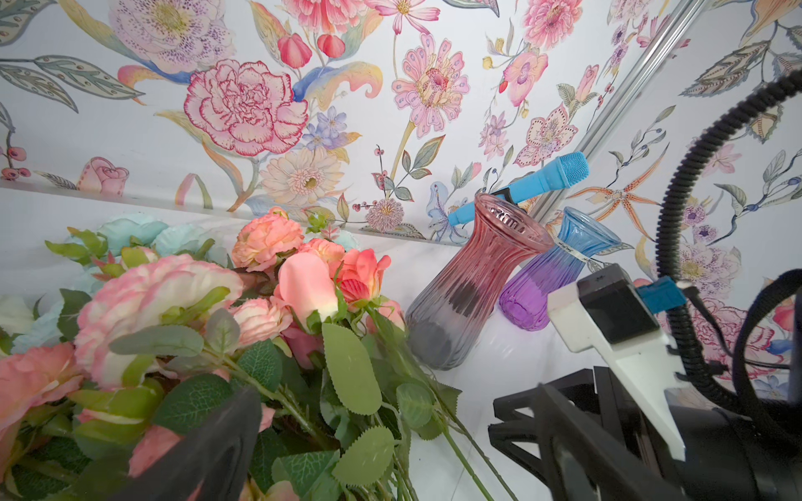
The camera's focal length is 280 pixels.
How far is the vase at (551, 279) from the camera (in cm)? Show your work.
Physical size: about 22.8 cm
Edge pixels: (517, 325), (596, 221)
Apparent size = sqrt((596 - 517)^2 + (325 - 221)^2) = 131 px
Distance from the camera = focal length * physical size / apparent size = 280 * 22.8 / 131 = 48.7 cm
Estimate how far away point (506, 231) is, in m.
0.29
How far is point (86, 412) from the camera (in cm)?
13.4
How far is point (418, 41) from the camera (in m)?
0.45
